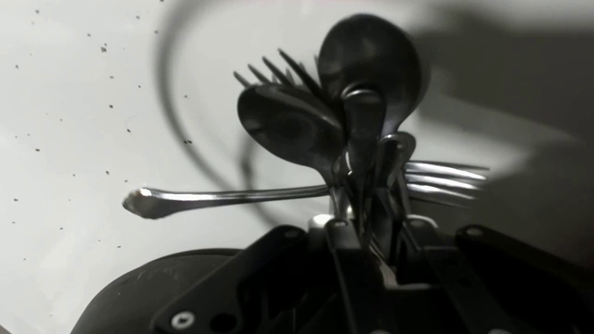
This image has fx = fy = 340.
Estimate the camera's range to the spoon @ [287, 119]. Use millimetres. Close to 145 millimetres.
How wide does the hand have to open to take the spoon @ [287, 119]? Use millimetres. Somewhere near 32 millimetres.
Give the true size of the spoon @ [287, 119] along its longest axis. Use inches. It measures roughly 2.0 inches.
